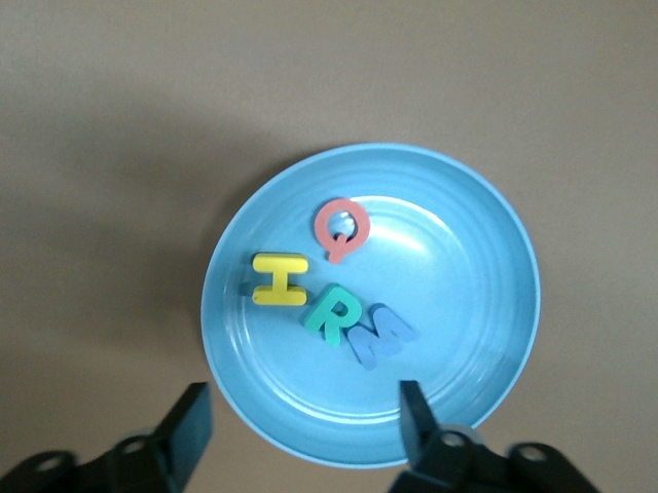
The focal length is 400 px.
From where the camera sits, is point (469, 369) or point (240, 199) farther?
point (469, 369)

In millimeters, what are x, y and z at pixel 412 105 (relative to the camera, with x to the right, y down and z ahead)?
(47, -83, 229)

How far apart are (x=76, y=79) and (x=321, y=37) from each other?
5.21 inches

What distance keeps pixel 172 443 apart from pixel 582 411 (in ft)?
0.948

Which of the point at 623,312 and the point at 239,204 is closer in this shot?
the point at 239,204

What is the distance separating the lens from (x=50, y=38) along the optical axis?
8.02 inches

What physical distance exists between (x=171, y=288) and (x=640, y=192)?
0.988 feet

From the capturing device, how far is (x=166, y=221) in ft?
0.746

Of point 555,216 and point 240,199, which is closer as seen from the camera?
point 240,199

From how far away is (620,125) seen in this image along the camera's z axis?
0.245 metres

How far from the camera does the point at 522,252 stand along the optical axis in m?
0.230

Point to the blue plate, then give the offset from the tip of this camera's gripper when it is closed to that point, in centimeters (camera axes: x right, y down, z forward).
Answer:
(483,339), offset (10.7, -0.2, 8.7)

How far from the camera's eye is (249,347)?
0.780ft

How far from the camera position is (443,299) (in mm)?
250

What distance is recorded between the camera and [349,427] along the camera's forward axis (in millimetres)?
252

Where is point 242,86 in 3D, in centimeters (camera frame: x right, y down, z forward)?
(-4.9, -8.9, 21.8)

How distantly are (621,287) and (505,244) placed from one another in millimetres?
103

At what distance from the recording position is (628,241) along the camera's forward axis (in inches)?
10.27
